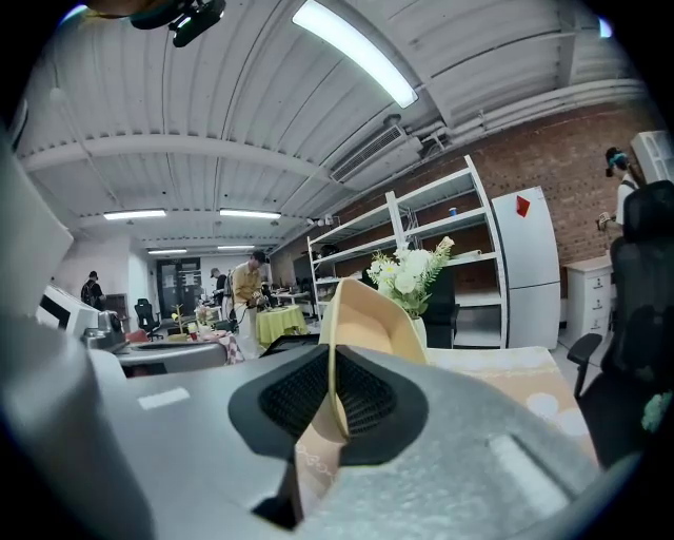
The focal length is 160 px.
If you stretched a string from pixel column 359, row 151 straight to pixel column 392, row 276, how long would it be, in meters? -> 2.222 m.
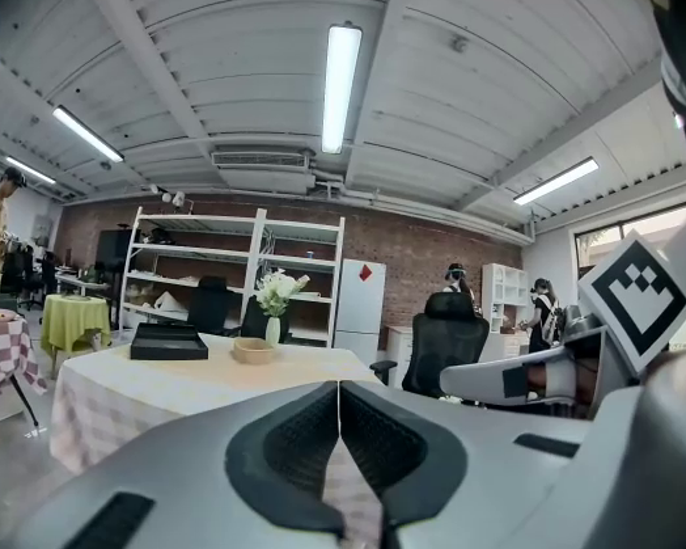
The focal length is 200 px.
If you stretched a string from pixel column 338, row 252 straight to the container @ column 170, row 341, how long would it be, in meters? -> 1.853 m.
